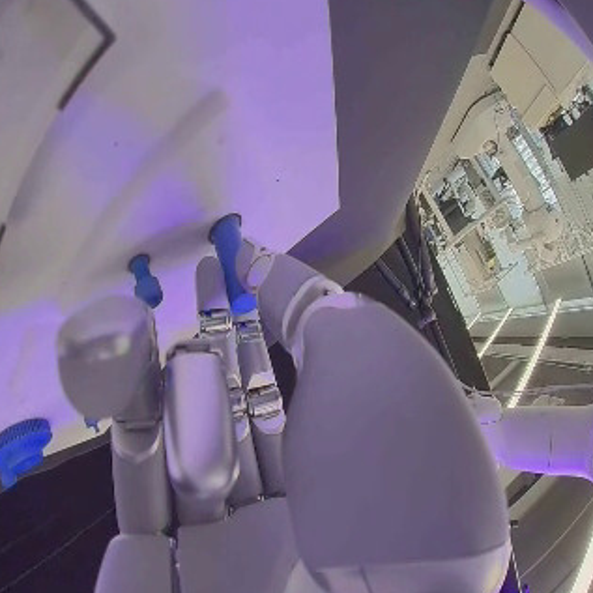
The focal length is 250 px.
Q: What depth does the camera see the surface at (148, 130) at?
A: 75 mm
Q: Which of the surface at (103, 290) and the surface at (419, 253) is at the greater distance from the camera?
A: The surface at (419, 253)
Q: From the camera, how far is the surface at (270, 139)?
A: 121 mm
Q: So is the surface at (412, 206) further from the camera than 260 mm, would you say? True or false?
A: True
